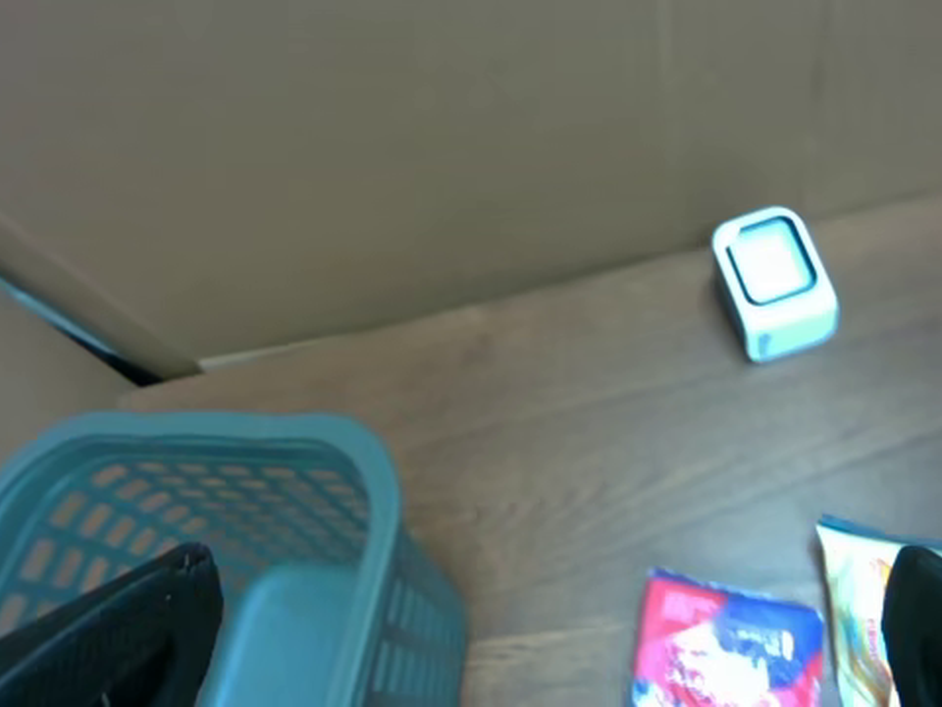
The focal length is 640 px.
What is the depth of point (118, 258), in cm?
69.5
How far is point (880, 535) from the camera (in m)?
0.516
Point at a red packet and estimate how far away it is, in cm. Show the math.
Pixel: (729, 645)
Endpoints: (641, 638), (821, 659)
Apparent size = √((821 − 641)² + (659 − 638)²) = 181 px
Actual size ≈ 13.0 cm
Depth = focal length × actual size / apparent size = 640 × 13.0 / 181 = 46.0 cm
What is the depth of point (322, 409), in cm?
74.5
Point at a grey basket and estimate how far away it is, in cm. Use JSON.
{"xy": [271, 488], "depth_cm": 45.3}
